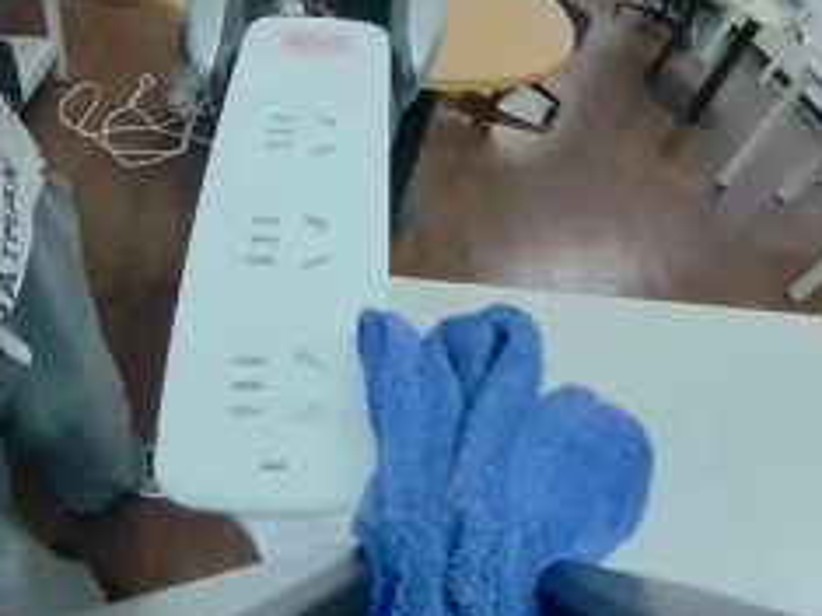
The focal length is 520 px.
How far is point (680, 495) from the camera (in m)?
0.457
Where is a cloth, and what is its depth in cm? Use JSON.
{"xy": [498, 481], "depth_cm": 10.0}
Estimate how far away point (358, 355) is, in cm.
12.4
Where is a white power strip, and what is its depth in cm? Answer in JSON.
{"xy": [264, 425], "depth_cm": 11.3}
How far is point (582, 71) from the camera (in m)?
2.923
